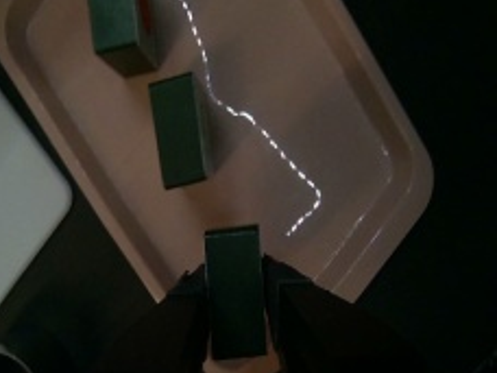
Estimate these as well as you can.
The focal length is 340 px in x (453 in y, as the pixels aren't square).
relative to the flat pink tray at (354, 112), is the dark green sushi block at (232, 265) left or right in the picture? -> left
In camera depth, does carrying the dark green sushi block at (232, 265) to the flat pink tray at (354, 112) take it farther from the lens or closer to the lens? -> farther
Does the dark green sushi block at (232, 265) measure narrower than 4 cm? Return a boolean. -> true
